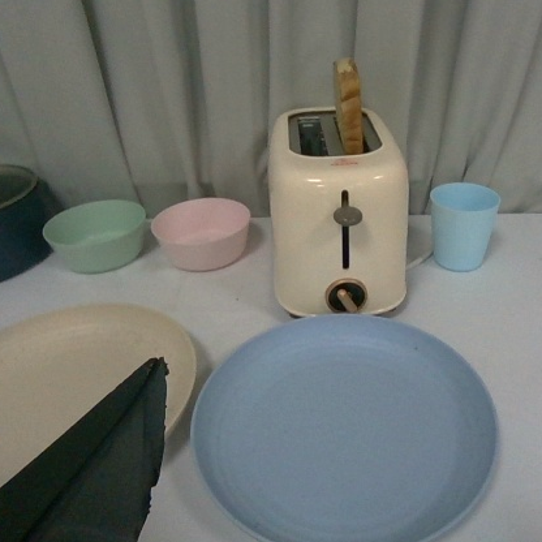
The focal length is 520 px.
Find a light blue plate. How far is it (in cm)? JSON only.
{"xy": [344, 426], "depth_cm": 40.6}
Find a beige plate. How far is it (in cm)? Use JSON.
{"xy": [30, 401], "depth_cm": 43.3}
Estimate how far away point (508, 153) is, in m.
0.662
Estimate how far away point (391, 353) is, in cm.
47.1
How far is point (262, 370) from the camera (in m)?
0.452
